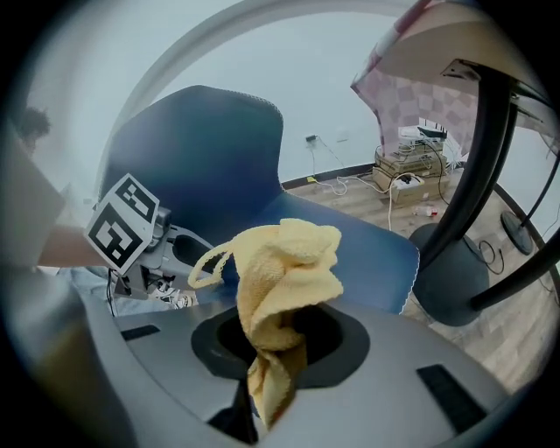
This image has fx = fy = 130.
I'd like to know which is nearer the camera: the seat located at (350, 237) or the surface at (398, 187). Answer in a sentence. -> The seat located at (350, 237) is in front.
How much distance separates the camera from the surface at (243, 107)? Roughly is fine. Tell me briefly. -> Maybe 22 cm.
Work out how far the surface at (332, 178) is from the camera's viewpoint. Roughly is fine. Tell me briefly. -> Looks like 113 cm.
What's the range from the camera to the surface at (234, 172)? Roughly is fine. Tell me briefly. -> 28 cm or so.
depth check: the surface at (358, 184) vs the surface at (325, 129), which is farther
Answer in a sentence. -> The surface at (358, 184) is deeper.
